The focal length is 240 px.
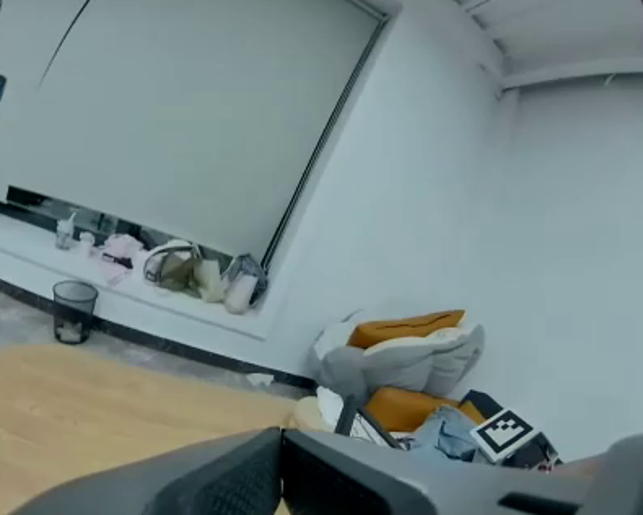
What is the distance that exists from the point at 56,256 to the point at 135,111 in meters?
0.893

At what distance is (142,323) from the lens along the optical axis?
1.051 meters

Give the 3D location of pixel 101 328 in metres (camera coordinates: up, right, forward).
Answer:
(-0.332, -1.170, 0.957)

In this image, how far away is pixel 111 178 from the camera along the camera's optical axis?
1.069m

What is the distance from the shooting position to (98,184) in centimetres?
104.3

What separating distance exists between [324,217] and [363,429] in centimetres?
115.3

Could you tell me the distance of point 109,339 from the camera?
95.3 cm

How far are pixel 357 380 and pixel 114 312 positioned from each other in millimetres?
1257

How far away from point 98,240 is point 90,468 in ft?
4.323

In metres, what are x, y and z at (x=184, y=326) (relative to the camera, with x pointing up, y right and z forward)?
(-0.354, -0.731, 1.146)

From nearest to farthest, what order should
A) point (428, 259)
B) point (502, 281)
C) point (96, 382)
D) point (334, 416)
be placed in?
point (96, 382), point (334, 416), point (502, 281), point (428, 259)

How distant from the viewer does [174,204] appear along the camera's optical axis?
124.6 centimetres

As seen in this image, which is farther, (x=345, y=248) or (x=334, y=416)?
(x=345, y=248)

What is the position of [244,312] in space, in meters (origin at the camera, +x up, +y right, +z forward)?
(-0.296, -0.420, 1.286)

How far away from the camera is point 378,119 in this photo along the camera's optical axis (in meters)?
1.360

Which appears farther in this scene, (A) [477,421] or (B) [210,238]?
(B) [210,238]

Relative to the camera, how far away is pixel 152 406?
1.191 feet

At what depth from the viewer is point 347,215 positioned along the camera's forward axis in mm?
1389

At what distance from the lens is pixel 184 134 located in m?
1.191

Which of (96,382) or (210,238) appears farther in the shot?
(210,238)

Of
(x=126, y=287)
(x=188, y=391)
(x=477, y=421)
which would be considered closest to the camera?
(x=188, y=391)

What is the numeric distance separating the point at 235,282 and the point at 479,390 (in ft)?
4.757

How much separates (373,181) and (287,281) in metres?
0.734
